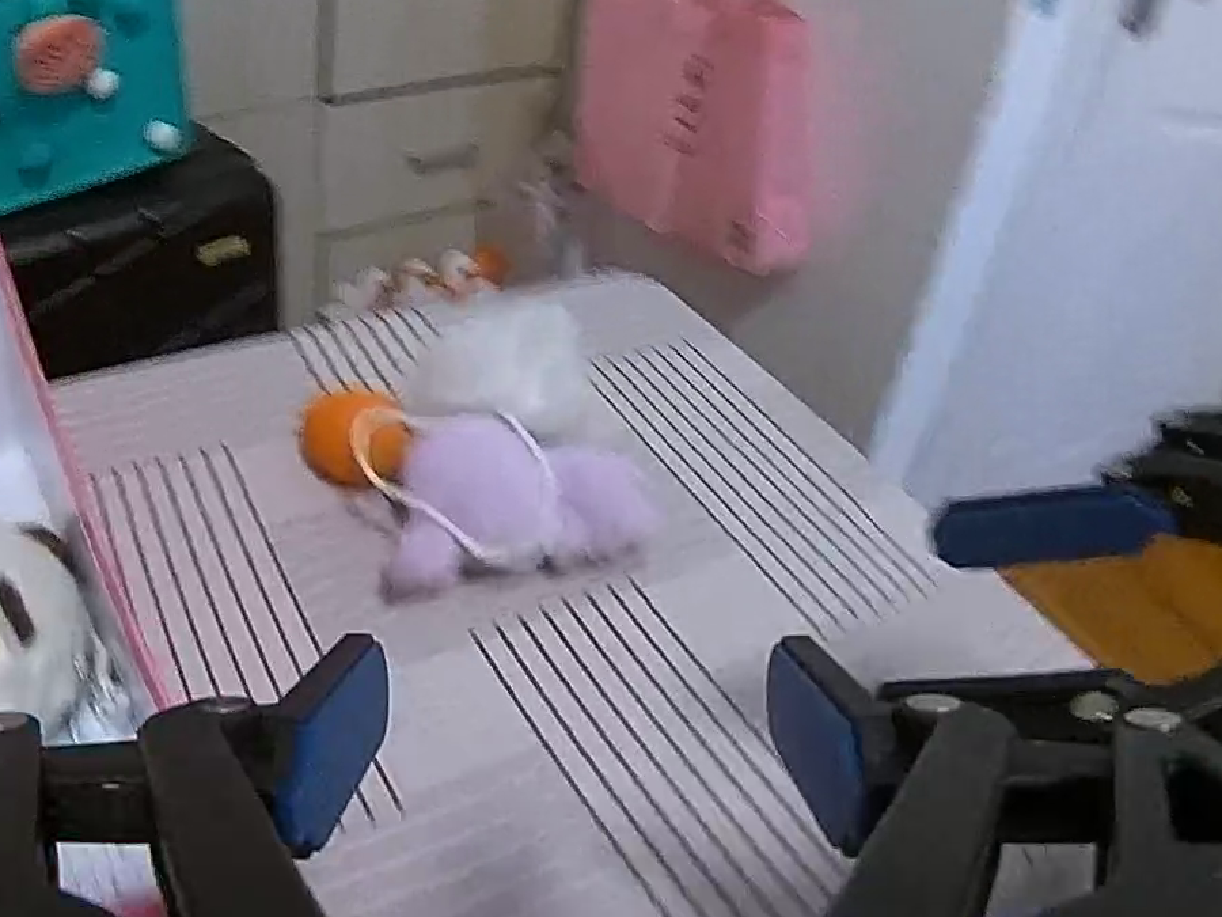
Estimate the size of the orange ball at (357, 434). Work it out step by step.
Real span ≈ 4.1 cm
Edge pixels: (357, 389), (357, 489)
Apparent span = 489 − 389 = 100 px
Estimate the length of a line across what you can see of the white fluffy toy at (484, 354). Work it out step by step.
Real span ≈ 7.1 cm
Edge pixels: (425, 344), (590, 373)
Apparent span = √((590 − 425)² + (373 − 344)²) = 168 px
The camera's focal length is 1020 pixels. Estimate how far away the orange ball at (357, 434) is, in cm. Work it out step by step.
Distance = focal length × real span / apparent span = 1020 × 4.1 / 100 = 41.8 cm
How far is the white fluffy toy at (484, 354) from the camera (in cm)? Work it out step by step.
Distance = focal length × real span / apparent span = 1020 × 7.1 / 168 = 43.1 cm
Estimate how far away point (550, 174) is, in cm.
132.9
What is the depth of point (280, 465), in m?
0.43
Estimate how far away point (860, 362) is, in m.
1.02
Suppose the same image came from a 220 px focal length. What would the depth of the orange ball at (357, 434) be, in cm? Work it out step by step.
Distance = focal length × real span / apparent span = 220 × 4.1 / 100 = 9.0 cm
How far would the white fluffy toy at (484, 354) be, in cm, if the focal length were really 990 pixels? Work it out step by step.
Distance = focal length × real span / apparent span = 990 × 7.1 / 168 = 41.8 cm
